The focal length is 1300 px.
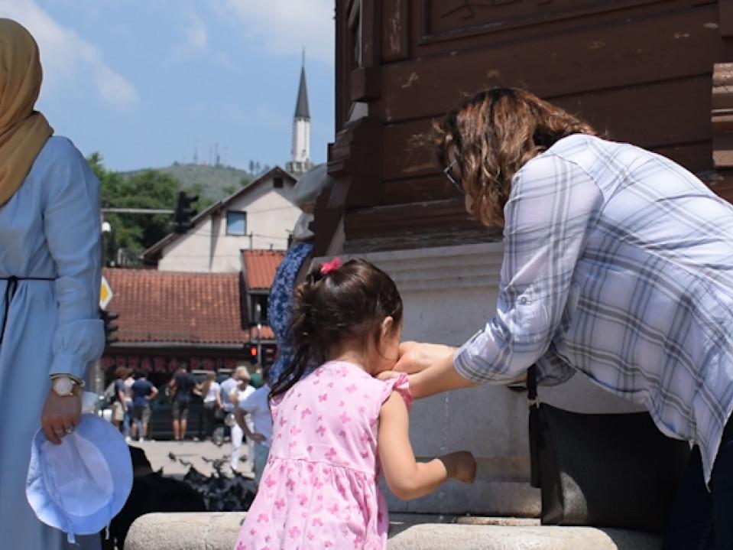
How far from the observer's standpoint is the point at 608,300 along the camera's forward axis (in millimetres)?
3063

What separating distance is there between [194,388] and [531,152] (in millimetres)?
34827

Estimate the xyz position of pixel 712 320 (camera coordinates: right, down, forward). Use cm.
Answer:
(75, 10, 284)

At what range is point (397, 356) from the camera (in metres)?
3.68

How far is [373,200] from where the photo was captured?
5360mm

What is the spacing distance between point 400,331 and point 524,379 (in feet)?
1.22

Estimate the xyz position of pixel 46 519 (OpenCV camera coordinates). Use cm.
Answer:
(-102, 78, 416)

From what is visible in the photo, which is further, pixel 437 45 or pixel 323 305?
pixel 437 45

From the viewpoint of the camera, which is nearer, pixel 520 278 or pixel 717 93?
pixel 520 278

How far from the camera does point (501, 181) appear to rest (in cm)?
323

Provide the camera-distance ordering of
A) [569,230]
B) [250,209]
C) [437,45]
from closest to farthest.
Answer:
[569,230] → [437,45] → [250,209]

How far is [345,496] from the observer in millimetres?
3359

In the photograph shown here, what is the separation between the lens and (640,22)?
15.5 feet

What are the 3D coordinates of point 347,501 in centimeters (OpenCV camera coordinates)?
(-5, 58, 335)

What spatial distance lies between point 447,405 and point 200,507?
68.5 inches

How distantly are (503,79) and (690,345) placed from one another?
2.33m

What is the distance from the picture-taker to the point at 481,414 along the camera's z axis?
4699 mm

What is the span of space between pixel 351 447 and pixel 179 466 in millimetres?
17352

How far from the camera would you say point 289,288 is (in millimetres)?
6423

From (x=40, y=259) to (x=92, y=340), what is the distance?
0.38m

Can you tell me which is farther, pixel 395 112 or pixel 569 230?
pixel 395 112

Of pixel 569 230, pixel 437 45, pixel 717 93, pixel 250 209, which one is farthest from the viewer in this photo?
pixel 250 209

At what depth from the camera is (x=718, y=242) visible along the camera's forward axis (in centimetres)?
289
